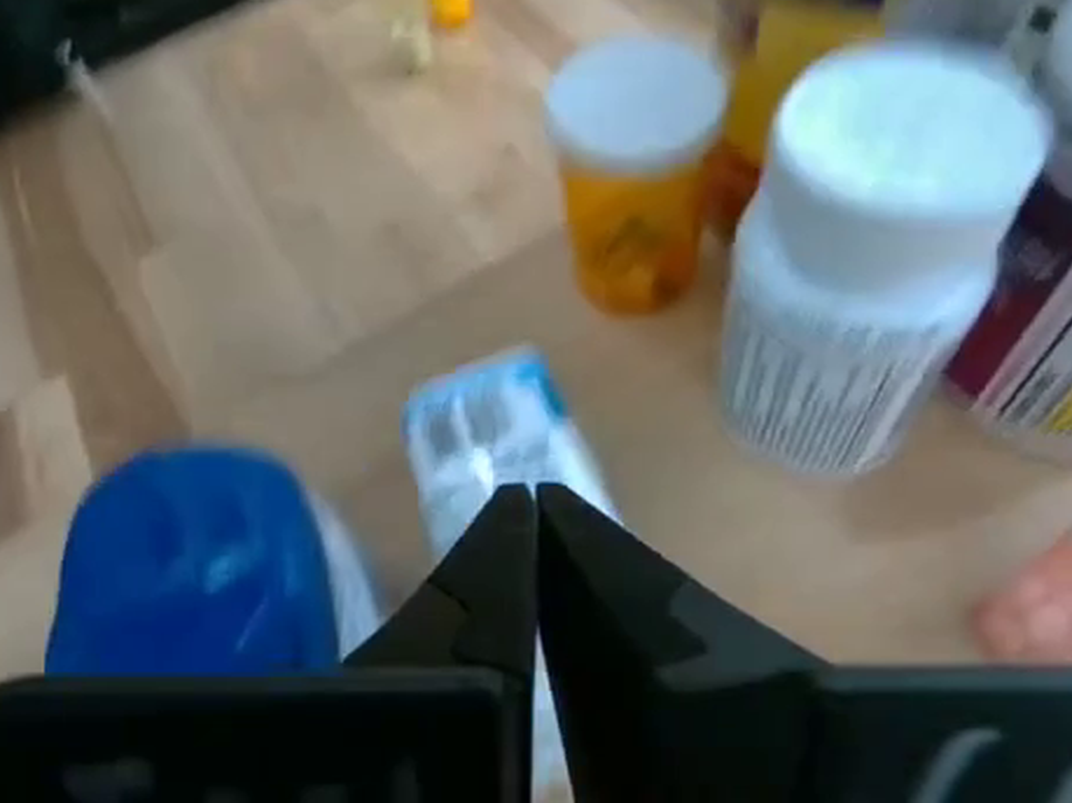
**Question:** In this wrist-camera shot, is the white bottle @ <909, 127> to the right or the left of the white cap @ <634, 101>?
**Answer:** right

**Question:** Would the robot find the white cap @ <634, 101> narrow enough for its fingers, which open to 9 centimetres? (yes/no)
**Answer:** yes

**Question:** Given a 2.1 centimetres finger opening, is the white bottle narrow enough? (yes/no)
**Answer:** no

